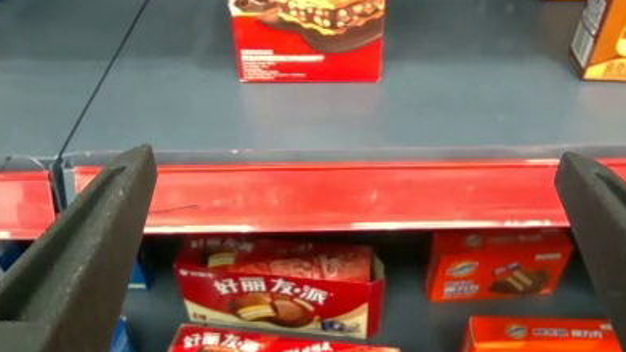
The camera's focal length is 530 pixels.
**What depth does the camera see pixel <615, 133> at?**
That's 327mm.

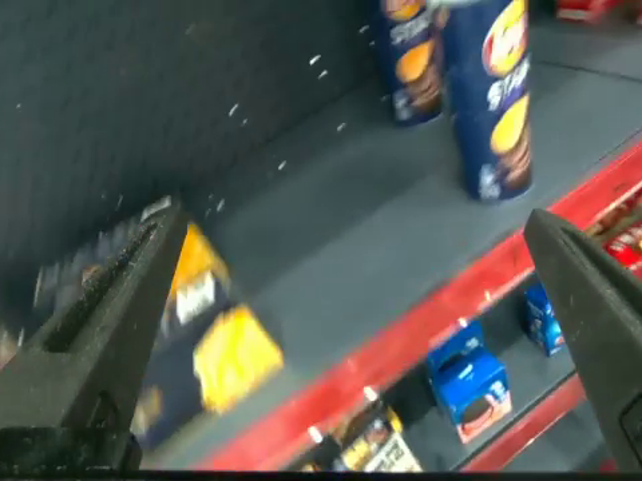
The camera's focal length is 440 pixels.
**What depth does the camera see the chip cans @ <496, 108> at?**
That's 347mm.

